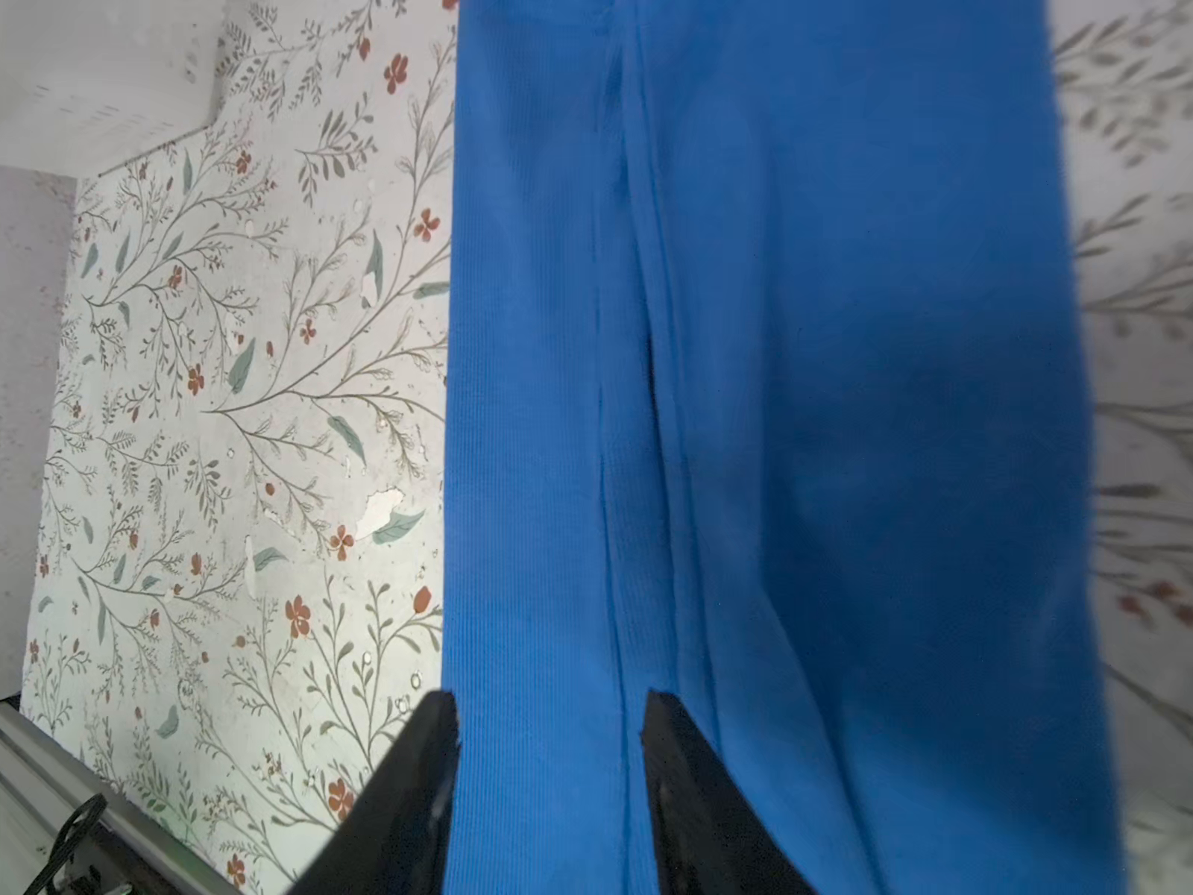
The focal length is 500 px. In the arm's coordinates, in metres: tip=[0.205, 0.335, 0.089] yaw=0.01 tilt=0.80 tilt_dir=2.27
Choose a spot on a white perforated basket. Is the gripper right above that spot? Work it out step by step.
White perforated basket: at (49, 77)
Where the gripper would land: (665, 639)
Gap right in the picture ≈ -0.282 m
Gap up in the picture ≈ 0.239 m
Picture right, in the arm's axes = (cos(yaw), sin(yaw)) = (cos(0.01), sin(0.01)) = (1.000, 0.010)
Picture up, in the arm's axes = (-sin(yaw), cos(yaw)) = (-0.010, 1.000)
Move = gap right × picture right + gap up × picture up = -0.282 × (1.000, 0.010) + 0.239 × (-0.010, 1.000) = (-0.284, 0.236) m
New position = tip + move = (0.205, 0.335) + (-0.284, 0.236) = (-0.079, 0.571) m
Distance to move = √((-0.284)² + 0.236²) = 0.369 m
Lined up (within 0.02 m)? 0.369 ≥ 0.02, so no
